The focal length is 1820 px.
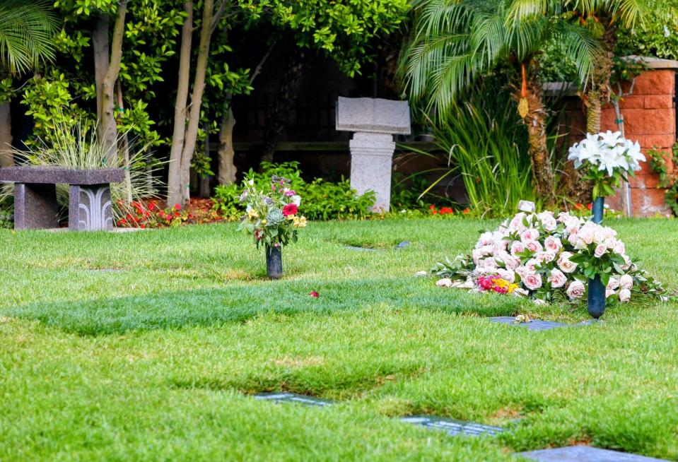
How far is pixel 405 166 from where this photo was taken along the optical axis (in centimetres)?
2758

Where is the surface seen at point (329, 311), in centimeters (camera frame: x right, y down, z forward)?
(-5, 48, 1083)

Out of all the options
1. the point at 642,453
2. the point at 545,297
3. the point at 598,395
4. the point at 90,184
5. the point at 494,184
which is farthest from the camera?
the point at 494,184

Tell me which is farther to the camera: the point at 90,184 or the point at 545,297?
the point at 90,184

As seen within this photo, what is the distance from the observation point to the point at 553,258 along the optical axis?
12103 millimetres

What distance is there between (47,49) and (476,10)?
5.15 metres

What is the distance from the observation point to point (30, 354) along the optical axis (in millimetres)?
8549

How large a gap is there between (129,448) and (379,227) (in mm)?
14149

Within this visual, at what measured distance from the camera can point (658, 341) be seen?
9.61m

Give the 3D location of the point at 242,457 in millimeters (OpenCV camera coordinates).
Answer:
(-318, 744, 5971)

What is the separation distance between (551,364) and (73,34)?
572 inches

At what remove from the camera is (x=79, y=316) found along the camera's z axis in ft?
32.6

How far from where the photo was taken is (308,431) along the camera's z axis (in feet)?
21.2

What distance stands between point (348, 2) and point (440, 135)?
313 centimetres

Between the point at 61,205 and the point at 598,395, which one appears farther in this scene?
the point at 61,205

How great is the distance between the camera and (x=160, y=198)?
23412 millimetres

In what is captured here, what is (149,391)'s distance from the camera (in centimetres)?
745

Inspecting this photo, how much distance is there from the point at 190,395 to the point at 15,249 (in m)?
9.00

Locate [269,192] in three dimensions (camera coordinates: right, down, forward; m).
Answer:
(-0.54, -0.30, 14.18)

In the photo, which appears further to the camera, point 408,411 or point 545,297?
point 545,297

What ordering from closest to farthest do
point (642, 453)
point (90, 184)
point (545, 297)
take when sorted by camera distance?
point (642, 453) < point (545, 297) < point (90, 184)

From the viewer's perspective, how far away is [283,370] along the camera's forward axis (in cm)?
819

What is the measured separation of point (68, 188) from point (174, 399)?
46.2 ft
